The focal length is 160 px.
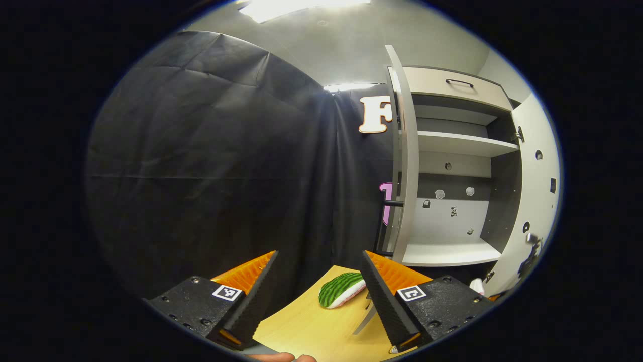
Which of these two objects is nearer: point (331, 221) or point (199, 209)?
point (199, 209)

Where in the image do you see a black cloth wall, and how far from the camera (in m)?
(211, 161), 0.346 m

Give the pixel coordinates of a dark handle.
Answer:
(459, 82)

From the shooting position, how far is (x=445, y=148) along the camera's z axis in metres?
0.41

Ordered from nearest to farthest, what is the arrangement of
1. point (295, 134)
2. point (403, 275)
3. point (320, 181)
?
1. point (403, 275)
2. point (295, 134)
3. point (320, 181)

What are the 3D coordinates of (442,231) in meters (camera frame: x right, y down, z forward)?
(0.500, 0.219, 0.494)

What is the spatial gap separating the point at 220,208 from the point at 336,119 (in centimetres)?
109.1

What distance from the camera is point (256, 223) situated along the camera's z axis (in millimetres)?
513

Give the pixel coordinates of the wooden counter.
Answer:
(311, 327)

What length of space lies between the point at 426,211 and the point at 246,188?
0.67 m

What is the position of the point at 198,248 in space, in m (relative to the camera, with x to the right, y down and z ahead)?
(-0.322, 0.191, 0.299)

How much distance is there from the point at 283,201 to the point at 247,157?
10.72 inches

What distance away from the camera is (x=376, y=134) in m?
1.01

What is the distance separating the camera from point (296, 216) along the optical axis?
2.480ft

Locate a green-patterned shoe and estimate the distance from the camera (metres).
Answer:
(340,290), 0.625 metres

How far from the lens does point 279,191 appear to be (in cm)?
62.7

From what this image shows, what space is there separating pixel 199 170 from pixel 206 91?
0.812 ft

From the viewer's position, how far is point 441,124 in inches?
19.13

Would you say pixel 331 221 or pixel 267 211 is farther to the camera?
pixel 331 221

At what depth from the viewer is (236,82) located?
359mm

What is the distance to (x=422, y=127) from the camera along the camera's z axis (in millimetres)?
525
